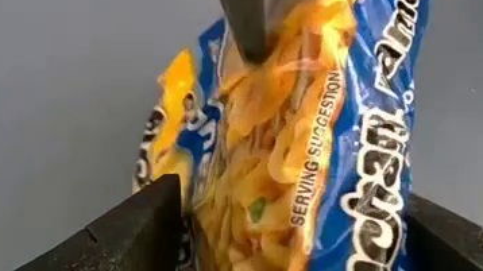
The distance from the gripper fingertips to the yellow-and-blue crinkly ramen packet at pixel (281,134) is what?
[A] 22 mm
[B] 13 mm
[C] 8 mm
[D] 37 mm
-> D
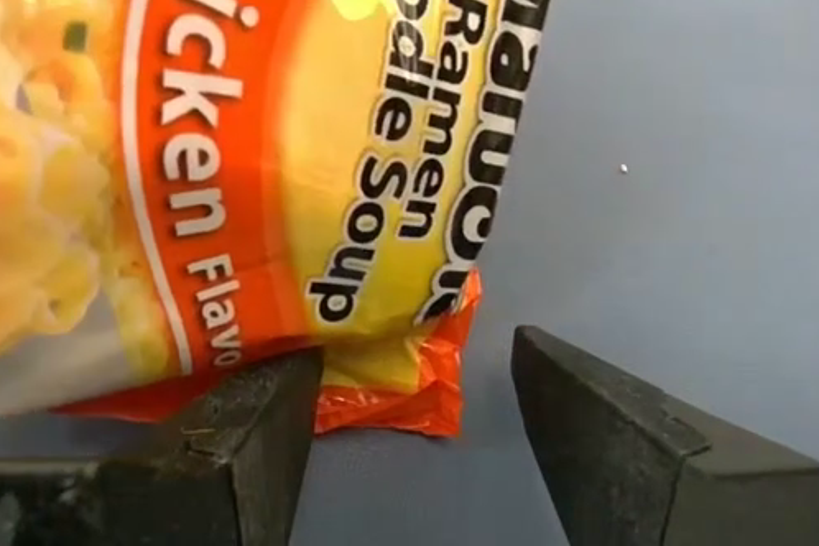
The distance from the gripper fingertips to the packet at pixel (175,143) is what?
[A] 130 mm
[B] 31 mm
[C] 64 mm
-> C
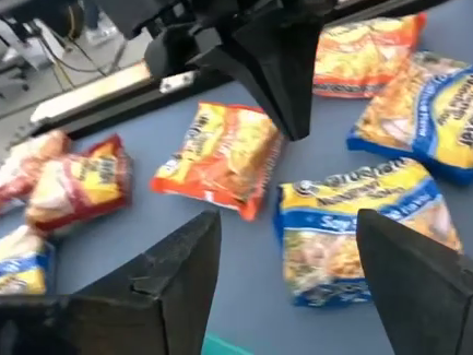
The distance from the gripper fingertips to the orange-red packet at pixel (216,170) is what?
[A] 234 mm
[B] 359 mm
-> A
